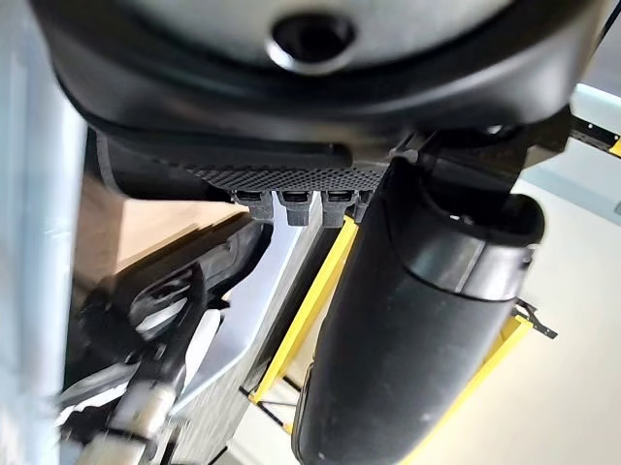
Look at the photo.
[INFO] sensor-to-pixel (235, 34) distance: 4.1 cm.
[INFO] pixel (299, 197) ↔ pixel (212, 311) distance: 30.6 cm.
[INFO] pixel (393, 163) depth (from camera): 6.1 cm.
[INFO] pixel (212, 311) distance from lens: 38.5 cm.
